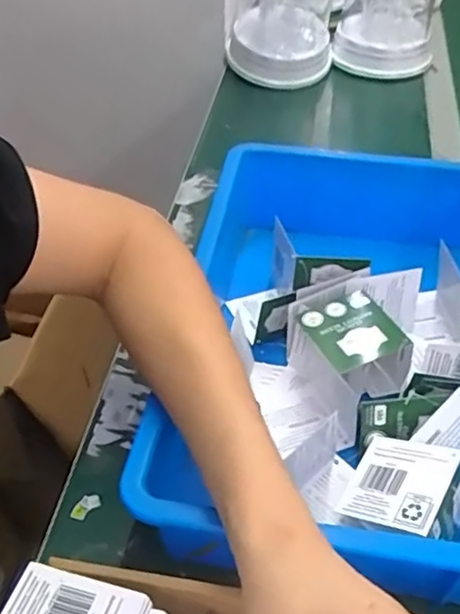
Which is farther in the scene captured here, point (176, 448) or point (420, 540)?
point (176, 448)

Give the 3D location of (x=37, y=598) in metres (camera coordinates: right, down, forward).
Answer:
(-0.104, 0.157, 0.312)

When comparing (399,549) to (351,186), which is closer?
(399,549)

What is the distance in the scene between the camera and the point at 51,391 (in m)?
0.901

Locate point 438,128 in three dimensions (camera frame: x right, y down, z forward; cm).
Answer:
(33.8, -28.5, 103.4)

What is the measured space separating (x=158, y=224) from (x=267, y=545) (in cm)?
23.8

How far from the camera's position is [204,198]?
0.720 meters

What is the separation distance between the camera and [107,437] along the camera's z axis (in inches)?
18.82

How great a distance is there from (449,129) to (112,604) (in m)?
0.939

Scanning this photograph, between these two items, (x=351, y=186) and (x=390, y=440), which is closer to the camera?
(x=390, y=440)

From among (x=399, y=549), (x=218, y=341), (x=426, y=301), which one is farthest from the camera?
(x=426, y=301)

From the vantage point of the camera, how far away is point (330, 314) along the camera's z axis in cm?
48.0

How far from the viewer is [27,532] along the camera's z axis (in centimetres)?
114.6

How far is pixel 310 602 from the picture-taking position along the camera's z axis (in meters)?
0.231

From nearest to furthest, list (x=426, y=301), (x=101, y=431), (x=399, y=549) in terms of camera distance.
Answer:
1. (x=399, y=549)
2. (x=101, y=431)
3. (x=426, y=301)

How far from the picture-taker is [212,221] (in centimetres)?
65.9

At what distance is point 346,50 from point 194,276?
720mm

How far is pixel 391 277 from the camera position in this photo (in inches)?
20.42

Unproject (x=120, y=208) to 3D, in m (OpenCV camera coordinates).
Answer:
(-0.071, -0.063, 0.414)

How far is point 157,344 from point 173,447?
0.064m

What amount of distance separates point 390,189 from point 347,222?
0.188 ft

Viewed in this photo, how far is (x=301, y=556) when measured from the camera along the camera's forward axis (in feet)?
0.832

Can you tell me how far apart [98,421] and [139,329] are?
158 mm
